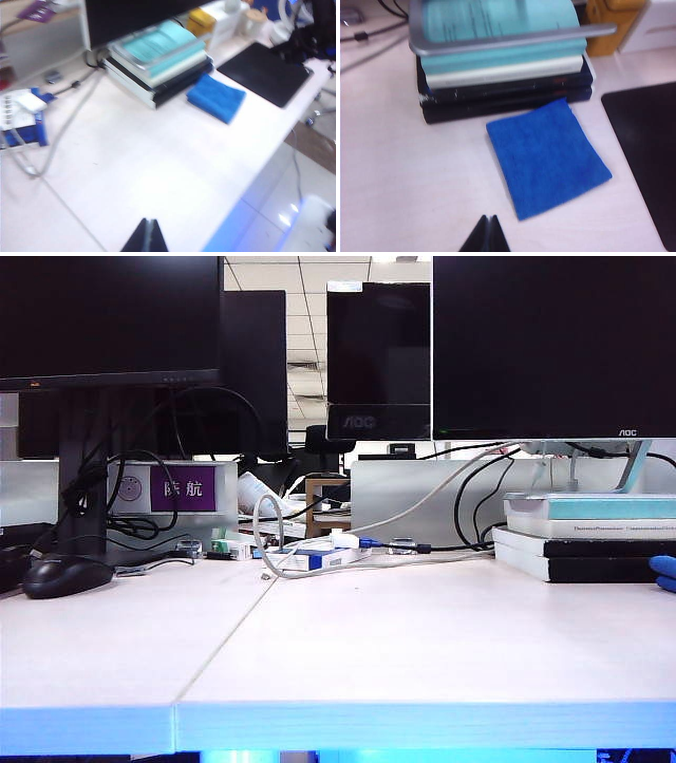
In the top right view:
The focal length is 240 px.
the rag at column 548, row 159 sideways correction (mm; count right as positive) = 63
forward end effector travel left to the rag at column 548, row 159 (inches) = 9.2
